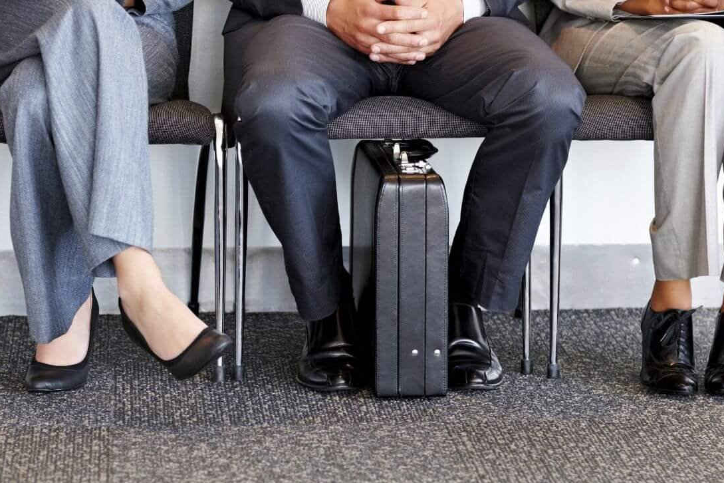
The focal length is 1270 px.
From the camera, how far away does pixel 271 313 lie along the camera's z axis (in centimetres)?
308

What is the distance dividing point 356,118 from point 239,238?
34 centimetres

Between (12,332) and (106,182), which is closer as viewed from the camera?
(106,182)

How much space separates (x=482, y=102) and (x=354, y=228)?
37 centimetres

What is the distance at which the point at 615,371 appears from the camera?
8.64 ft

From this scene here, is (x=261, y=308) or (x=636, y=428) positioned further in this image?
(x=261, y=308)

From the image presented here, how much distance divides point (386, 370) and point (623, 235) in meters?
1.09

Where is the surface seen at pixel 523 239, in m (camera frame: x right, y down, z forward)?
(0.31, 0.00, 2.48)

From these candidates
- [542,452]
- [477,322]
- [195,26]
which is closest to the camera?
[542,452]

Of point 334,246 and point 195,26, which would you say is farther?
point 195,26

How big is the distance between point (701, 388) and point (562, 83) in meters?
0.66

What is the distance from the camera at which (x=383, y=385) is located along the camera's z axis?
7.72ft

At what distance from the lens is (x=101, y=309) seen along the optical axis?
3.04 m

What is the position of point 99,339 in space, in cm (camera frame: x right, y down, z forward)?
(-58, 22, 276)

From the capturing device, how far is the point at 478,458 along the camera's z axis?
207 centimetres

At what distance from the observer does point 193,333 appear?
85.2 inches

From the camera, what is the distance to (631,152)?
10.4ft

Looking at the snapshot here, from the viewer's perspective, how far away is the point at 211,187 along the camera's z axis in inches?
119

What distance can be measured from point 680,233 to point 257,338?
0.92 metres

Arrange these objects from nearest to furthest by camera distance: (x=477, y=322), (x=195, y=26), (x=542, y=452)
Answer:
(x=542, y=452) < (x=477, y=322) < (x=195, y=26)

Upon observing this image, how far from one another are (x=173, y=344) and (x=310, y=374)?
0.35 metres

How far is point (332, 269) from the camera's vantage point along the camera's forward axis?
96.9 inches

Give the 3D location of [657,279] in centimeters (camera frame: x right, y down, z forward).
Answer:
(59, 8, 259)
